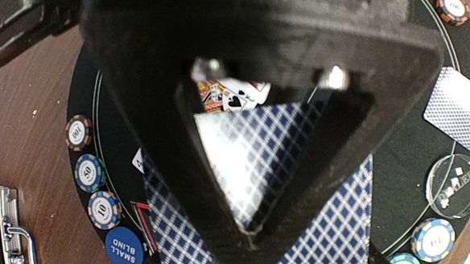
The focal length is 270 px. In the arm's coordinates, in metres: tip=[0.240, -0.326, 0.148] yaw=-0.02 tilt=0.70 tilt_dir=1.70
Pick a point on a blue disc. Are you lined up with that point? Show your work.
Blue disc: pixel (124, 247)
Spot straight below the gripper: (267, 247)
Offset right in the picture ≈ -0.159 m
Offset up in the picture ≈ -0.051 m
Picture right, in the arm's axes = (cos(yaw), sin(yaw)) = (cos(-0.02), sin(-0.02)) = (1.000, -0.020)
Picture up, in the arm's axes = (-sin(yaw), cos(yaw)) = (0.020, 1.000)
Move = offset right × picture right + offset up × picture up = -0.159 × (1.000, -0.020) + (-0.051) × (0.020, 1.000) = (-0.160, -0.048) m
Goal = tip + move = (0.240, -0.326) + (-0.160, -0.048) = (0.080, -0.374) m
Length of the move = √((-0.160)² + (-0.048)²) = 0.167 m
Lined up (within 0.02 m)? 0.167 ≥ 0.02, so no
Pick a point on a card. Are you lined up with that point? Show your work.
Card: pixel (460, 109)
Spot straight below the gripper: (267, 247)
Offset right in the picture ≈ 0.175 m
Offset up in the picture ≈ 0.084 m
Picture right, in the arm's axes = (cos(yaw), sin(yaw)) = (cos(-0.02), sin(-0.02)) = (1.000, -0.020)
Picture up, in the arm's axes = (-sin(yaw), cos(yaw)) = (0.020, 1.000)
Move = offset right × picture right + offset up × picture up = 0.175 × (1.000, -0.020) + 0.084 × (0.020, 1.000) = (0.177, 0.081) m
Goal = tip + move = (0.240, -0.326) + (0.177, 0.081) = (0.417, -0.245) m
Length of the move = √(0.177² + 0.081²) = 0.195 m
Lined up (within 0.02 m)? 0.195 ≥ 0.02, so no
